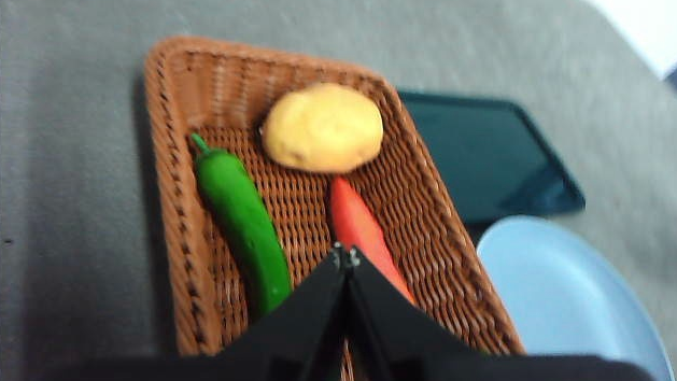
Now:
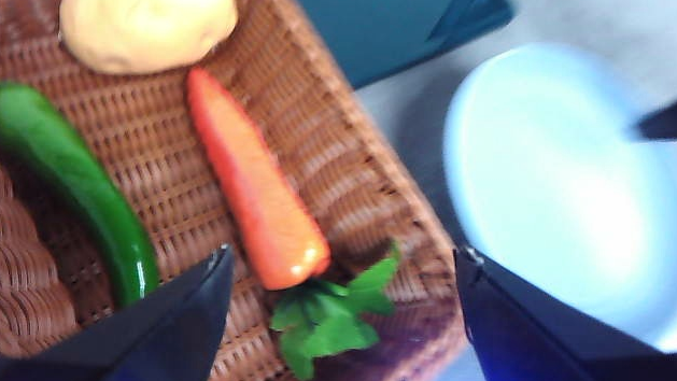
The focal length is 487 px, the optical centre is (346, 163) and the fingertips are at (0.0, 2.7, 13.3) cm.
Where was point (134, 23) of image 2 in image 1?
[320, 132]
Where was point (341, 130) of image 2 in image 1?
[451, 247]
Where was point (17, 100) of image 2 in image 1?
[229, 163]
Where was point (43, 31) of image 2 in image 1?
[240, 127]
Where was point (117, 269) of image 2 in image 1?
[267, 304]
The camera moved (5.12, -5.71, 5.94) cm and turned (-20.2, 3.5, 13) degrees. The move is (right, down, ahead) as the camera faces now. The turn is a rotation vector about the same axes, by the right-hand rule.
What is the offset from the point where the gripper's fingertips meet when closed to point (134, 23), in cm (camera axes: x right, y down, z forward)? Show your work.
In image 1: (320, 132)
Lens distortion: small
With the camera's turn undone = (320, 132) rotated by (20.2, -3.5, -13) degrees = (259, -40)
Parallax in x = 259 - 134 = 125 px
Pixels from centre = 259 - 346 = -87 px
Depth = (focal length × move right - pixels from centre × move ahead) / parallax = (487 × 5.12 - (-87) × 5.94) / 125 = (2493.44 - (-516.78)) / 125 = 3010.22 / 125 = 24.1 cm
Right of the camera = (x - centre x) × depth / focal length = (134 - 346) × 24.1 / 487 = -10.5 cm
Down from the camera = (y - centre y) × depth / focal length = (23 - 163) × 24.1 / 487 = -6.9 cm
Offset = (right, down, depth) - fingertips = (-10.5, -6.9, 24.1) - (0.0, 2.7, 13.3) = (-10.5, -9.6, 10.8) cm
Between the fingers? no
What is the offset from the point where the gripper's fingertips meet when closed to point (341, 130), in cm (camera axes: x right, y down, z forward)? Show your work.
In image 1: (451, 247)
Lens distortion: small
With the camera's turn undone = (451, 247) rotated by (20.2, -3.5, -13) degrees = (418, 52)
Parallax in y = 52 - 130 = -78 px
Pixels from centre = 52 - 163 = -111 px
Depth = (focal length × move down - pixels from centre × move ahead) / parallax = (487 × (-5.71) - (-111) × 5.94) / (-78) = (-2780.77 - (-659.34)) / (-78) = -2121.43 / (-78) = 27.2 cm
Right of the camera = (x - centre x) × depth / focal length = (341 - 346) × 27.2 / 487 = -0.3 cm
Down from the camera = (y - centre y) × depth / focal length = (130 - 163) × 27.2 / 487 = -1.8 cm
Offset = (right, down, depth) - fingertips = (-0.3, -1.8, 27.2) - (0.0, 2.7, 13.3) = (-0.3, -4.5, 13.9) cm
Between the fingers? no
